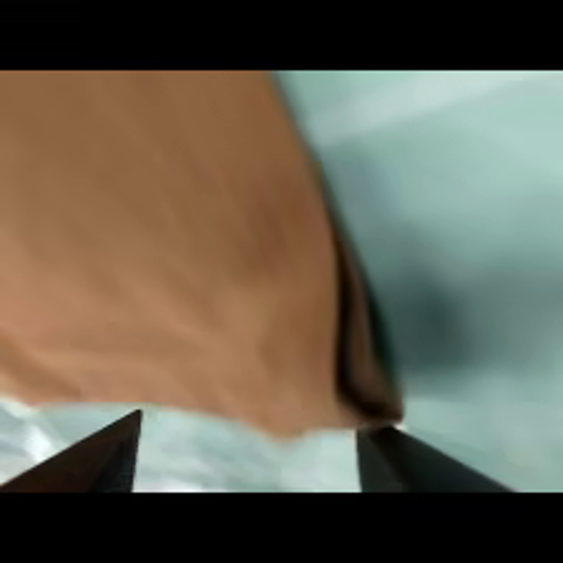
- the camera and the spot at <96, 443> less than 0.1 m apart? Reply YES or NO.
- NO
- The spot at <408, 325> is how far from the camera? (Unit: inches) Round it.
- The depth is 6 in.
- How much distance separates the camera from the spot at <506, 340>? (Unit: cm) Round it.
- 14 cm.
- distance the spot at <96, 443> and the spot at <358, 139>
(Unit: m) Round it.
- Close to 0.11 m.
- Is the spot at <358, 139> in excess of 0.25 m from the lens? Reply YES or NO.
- NO
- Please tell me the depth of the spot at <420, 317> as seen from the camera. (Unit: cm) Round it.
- Roughly 14 cm from the viewpoint.
